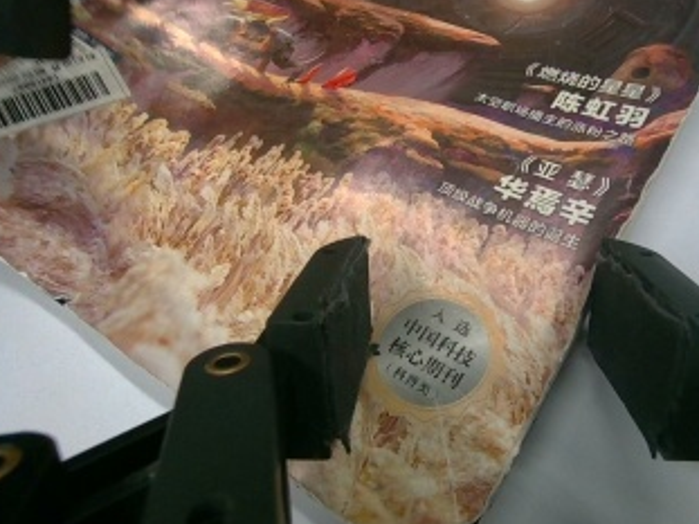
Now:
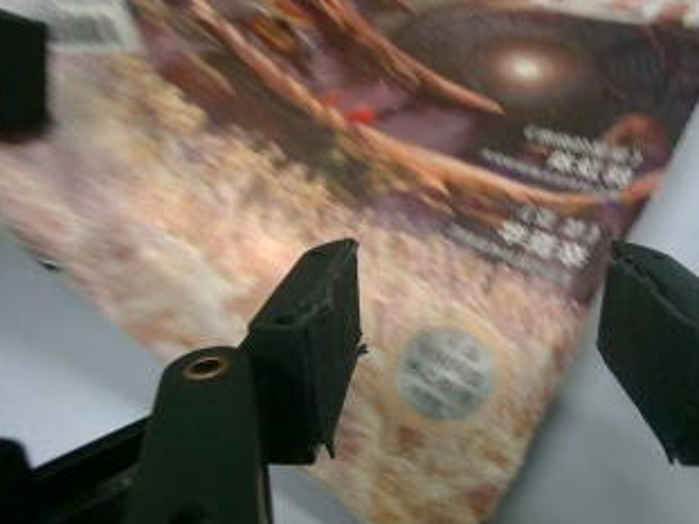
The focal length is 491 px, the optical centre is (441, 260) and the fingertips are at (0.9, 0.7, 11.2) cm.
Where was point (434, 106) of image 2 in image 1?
[422, 51]
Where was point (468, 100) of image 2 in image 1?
[460, 36]
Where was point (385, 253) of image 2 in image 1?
[367, 219]
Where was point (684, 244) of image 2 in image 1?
out of view
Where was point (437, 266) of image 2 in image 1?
[425, 231]
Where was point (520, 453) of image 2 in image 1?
[516, 442]
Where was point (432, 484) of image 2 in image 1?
[417, 478]
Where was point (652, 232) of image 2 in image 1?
[669, 182]
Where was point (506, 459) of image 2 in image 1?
[501, 450]
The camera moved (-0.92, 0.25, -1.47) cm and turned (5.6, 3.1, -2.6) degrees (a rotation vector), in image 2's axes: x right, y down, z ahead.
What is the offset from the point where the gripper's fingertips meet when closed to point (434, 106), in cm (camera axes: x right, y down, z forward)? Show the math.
Same point in image 1: (422, 51)
Lens distortion: small
Without the rotation = (422, 51) rotated by (-5.6, -3.1, 2.6) degrees = (405, 104)
Disparity in x = 405 - 434 = -29 px
Pixels from centre = 405 - 441 = -36 px
Depth = (focal length * move right - pixels from centre * move ahead) / disparity = (491 * (-0.92) - (-36) * (-1.47)) / (-29) = (-451.72 - 52.92) / (-29) = -504.64 / (-29) = 17.4 cm
Right of the camera = (x - centre x) * depth / focal length = (434 - 441) * 17.4 / 491 = -0.2 cm
Down from the camera = (y - centre y) * depth / focal length = (106 - 260) * 17.4 / 491 = -5.5 cm
From the fingertips = (right, down, depth) - fingertips = (-0.2, -5.5, 17.4) - (0.9, 0.7, 11.2) = (-1.1, -6.2, 6.2) cm
Between the fingers? no
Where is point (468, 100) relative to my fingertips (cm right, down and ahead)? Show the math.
Same point in image 1: (460, 36)
Lens distortion: small
Without the rotation = (460, 36) rotated by (-5.6, -3.1, 2.6) degrees = (442, 92)
Disparity in x = 442 - 468 = -26 px
Pixels from centre = 442 - 441 = 1 px
Depth = (focal length * move right - pixels from centre * move ahead) / disparity = (491 * (-0.92) - 1 * (-1.47)) / (-26) = (-451.72 - (-1.47)) / (-26) = -450.25 / (-26) = 17.3 cm
Right of the camera = (x - centre x) * depth / focal length = (468 - 441) * 17.3 / 491 = 1.0 cm
Down from the camera = (y - centre y) * depth / focal length = (100 - 260) * 17.3 / 491 = -5.6 cm
From the fingertips = (right, down, depth) - fingertips = (1.0, -5.6, 17.3) - (0.9, 0.7, 11.2) = (0.1, -6.3, 6.1) cm
Between the fingers? no
